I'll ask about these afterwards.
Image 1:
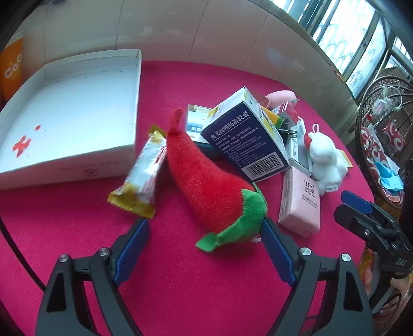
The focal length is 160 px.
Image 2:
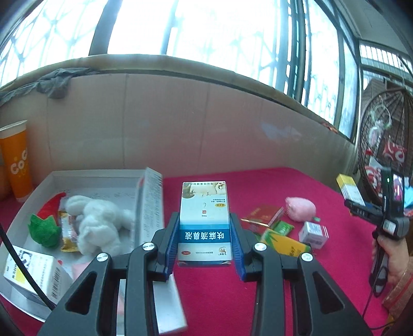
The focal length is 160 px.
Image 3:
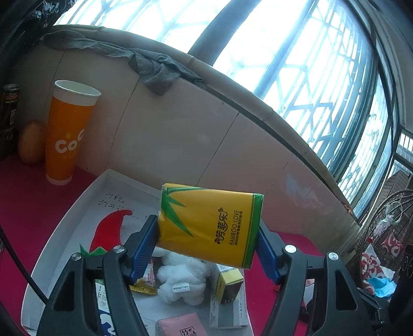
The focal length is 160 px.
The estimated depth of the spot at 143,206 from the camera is 0.294 metres.
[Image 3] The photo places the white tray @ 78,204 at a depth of 0.165 metres.
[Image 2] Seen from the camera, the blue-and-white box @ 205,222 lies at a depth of 0.110 metres.
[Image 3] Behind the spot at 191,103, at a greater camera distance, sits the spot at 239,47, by 0.138 metres.
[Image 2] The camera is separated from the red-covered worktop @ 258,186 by 0.430 metres.
